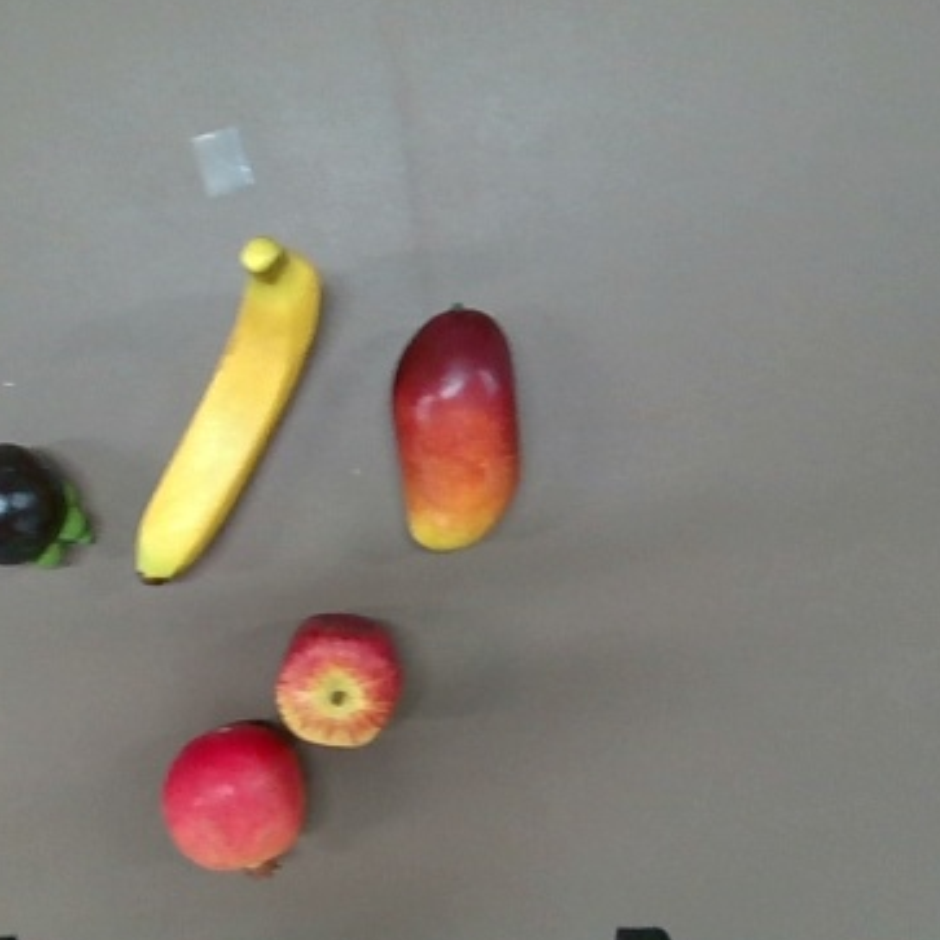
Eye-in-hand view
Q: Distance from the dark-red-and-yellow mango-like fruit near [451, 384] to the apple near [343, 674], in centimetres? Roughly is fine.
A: 15 cm
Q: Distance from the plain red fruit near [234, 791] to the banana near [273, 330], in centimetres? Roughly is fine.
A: 24 cm
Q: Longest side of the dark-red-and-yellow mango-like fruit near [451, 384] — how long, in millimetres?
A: 117 mm
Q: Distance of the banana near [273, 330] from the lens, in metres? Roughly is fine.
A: 0.49 m
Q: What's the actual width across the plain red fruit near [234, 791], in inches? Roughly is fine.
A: 3 in
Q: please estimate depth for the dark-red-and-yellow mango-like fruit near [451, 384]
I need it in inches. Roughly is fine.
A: 19 in
